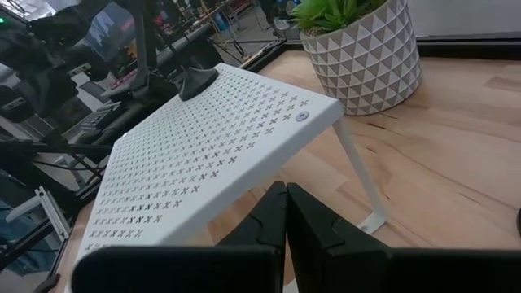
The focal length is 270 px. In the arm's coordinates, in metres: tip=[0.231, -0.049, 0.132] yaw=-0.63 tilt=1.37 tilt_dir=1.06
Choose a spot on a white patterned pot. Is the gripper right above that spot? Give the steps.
White patterned pot: at (364, 56)
Spot straight below the gripper: below the picture
Gap right in the picture ~ 0.091 m
Gap up in the picture ~ 0.237 m
Picture right, in the arm's axes = (cos(yaw), sin(yaw)) = (cos(-0.63), sin(-0.63)) = (0.808, -0.589)
Picture up, in the arm's axes = (-sin(yaw), cos(yaw)) = (0.589, 0.808)
Move = gap right * picture right + gap up * picture up = 0.091 * (0.808, -0.589) + 0.237 * (0.589, 0.808) = (0.213, 0.138) m
Goal = tip + move = (0.231, -0.049) + (0.213, 0.138) = (0.444, 0.089) m
Length of the move = sqrt(0.213**2 + 0.138**2) = 0.254 m
Lined up (within 0.02 m)? 0.254 >= 0.02, so no
